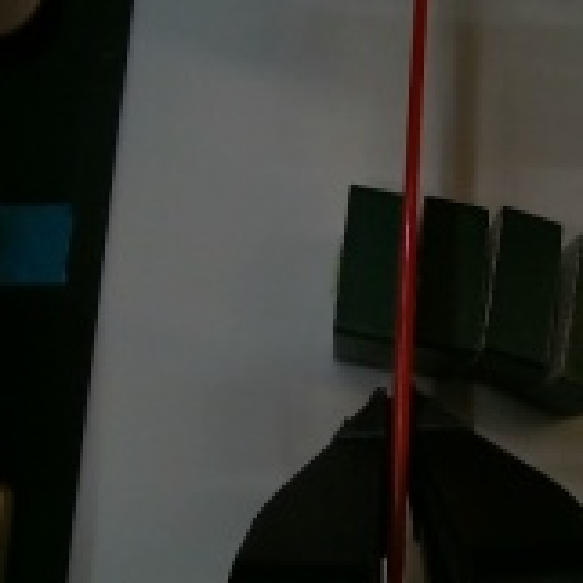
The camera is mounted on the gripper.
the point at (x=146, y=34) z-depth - 9 in
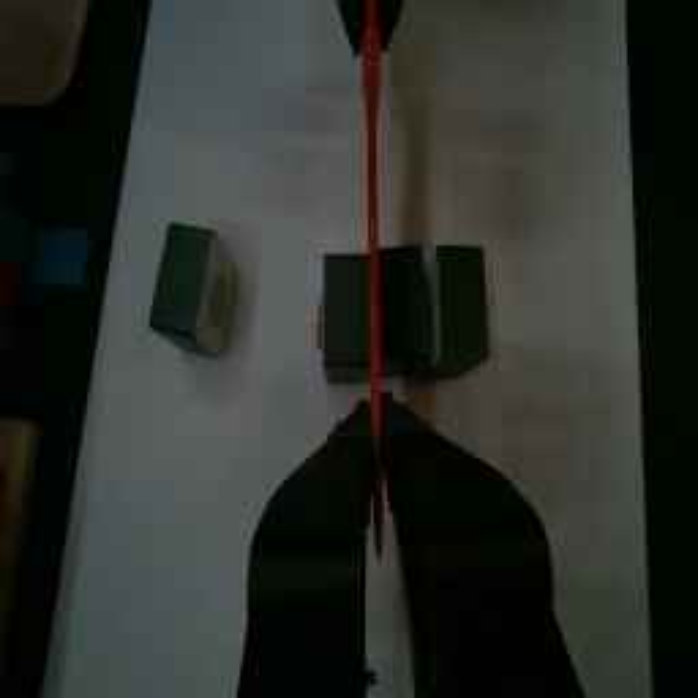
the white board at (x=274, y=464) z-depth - 8 in
